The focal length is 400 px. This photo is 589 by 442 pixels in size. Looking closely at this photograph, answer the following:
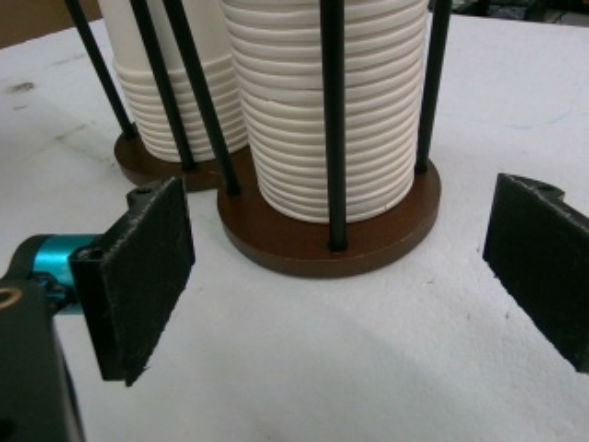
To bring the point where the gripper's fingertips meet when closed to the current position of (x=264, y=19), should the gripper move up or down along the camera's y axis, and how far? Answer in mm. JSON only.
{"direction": "up", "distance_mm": 69}

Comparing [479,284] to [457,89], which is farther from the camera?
[457,89]

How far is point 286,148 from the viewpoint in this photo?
153mm

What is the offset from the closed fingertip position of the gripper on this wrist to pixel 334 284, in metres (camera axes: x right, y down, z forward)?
(0.004, 0.019, 0.050)

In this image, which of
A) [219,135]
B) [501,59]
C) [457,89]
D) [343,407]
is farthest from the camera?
[501,59]

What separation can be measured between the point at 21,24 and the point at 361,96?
85.65 inches

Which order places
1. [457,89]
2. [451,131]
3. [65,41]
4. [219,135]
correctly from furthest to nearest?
[65,41] → [457,89] → [451,131] → [219,135]

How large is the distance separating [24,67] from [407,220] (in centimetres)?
46.8

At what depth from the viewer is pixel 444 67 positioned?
0.309 meters

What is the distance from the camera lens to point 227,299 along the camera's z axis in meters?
0.163

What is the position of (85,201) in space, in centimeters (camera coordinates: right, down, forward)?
(-11.6, -1.1, 22.5)

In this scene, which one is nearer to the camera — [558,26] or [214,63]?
[214,63]

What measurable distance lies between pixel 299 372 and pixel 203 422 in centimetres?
3.3

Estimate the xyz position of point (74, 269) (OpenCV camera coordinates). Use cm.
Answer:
(-3.7, 0.8, 6.9)

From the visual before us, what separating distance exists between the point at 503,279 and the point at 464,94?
8.15 inches

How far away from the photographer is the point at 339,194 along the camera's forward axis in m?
0.145

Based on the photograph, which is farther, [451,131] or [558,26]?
[558,26]

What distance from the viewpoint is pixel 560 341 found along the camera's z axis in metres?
0.081

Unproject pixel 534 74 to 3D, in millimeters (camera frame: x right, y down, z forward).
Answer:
(174, -106, 283)

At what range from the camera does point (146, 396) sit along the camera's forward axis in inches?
5.22

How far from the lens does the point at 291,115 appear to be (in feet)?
0.469

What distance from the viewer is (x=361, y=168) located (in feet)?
0.511

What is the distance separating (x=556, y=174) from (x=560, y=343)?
14.9 cm

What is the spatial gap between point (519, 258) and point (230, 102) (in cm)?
16.2

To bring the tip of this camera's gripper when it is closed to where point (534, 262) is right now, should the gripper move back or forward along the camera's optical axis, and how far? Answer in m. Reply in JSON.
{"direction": "back", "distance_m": 0.023}

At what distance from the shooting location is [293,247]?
16.6 cm

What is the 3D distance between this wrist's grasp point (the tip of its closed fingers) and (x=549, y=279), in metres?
0.051
